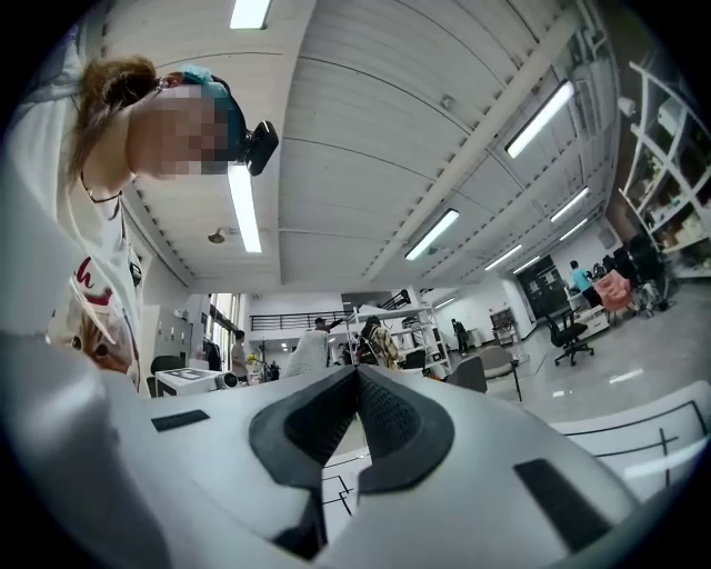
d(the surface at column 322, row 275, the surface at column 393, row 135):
9.6 feet
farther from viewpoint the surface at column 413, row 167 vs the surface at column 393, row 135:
the surface at column 413, row 167
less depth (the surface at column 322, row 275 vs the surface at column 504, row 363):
the surface at column 504, row 363
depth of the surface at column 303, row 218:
7.1 feet
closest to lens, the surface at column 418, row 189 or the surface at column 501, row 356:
the surface at column 501, row 356
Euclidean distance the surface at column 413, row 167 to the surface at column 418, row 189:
1.2 feet
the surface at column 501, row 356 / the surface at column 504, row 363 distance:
0.4 feet
